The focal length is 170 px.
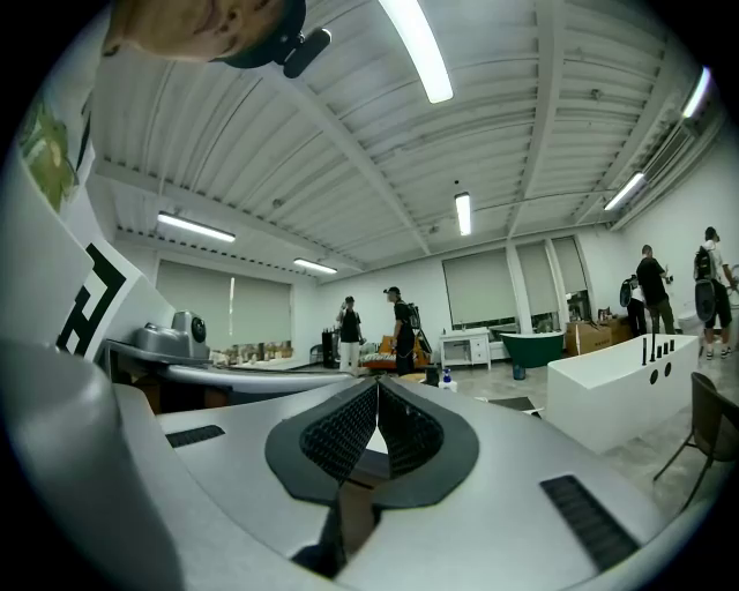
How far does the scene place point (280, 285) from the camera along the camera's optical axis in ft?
15.308

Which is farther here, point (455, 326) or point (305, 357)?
point (305, 357)

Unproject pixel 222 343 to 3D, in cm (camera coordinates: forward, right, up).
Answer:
(314.7, -355.4, -113.6)

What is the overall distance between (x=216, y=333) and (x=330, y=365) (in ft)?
9.754

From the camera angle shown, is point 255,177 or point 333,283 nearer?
point 255,177

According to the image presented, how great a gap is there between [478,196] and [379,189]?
161.5 cm

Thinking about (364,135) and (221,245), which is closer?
(364,135)

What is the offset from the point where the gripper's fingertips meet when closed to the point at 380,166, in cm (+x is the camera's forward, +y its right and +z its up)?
(162.7, 4.4, 150.7)

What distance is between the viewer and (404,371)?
2.344 meters

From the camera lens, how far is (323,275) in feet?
18.452

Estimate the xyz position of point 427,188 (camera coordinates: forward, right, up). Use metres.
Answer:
(2.134, 0.693, 1.447)

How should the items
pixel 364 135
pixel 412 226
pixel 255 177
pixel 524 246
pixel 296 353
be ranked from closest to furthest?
pixel 364 135 → pixel 255 177 → pixel 412 226 → pixel 524 246 → pixel 296 353

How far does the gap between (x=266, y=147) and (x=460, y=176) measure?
88.99 inches

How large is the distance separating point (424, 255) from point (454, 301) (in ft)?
4.348

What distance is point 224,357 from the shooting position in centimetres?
311.5

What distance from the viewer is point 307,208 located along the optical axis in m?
2.304

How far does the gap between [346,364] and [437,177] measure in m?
3.254

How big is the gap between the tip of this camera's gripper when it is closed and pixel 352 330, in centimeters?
301.5

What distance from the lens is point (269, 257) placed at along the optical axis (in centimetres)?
376.1

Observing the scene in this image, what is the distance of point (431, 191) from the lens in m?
2.185

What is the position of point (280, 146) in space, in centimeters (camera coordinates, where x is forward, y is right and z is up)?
(127.7, -95.8, 146.0)

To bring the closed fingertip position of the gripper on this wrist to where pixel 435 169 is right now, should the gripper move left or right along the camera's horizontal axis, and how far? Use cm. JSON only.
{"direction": "right", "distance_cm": 71.6}

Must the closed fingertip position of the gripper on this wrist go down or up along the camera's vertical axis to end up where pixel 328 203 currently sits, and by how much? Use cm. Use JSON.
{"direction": "up", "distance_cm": 134.1}

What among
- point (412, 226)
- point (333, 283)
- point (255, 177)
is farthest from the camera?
point (333, 283)

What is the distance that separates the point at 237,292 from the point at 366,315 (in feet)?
11.333

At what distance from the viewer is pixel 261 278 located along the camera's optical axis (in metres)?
4.128

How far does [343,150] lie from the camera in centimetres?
131.0
